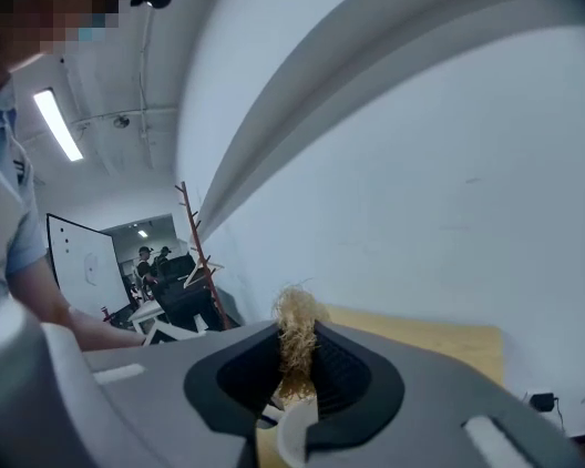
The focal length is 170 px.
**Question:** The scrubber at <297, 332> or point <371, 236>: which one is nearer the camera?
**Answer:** The scrubber at <297, 332>

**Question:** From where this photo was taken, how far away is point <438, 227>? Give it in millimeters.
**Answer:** 304 millimeters

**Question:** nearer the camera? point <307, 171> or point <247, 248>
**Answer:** Point <307, 171>

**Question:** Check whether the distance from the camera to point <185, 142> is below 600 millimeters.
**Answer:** No

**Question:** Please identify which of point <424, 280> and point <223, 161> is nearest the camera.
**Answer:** Point <424, 280>

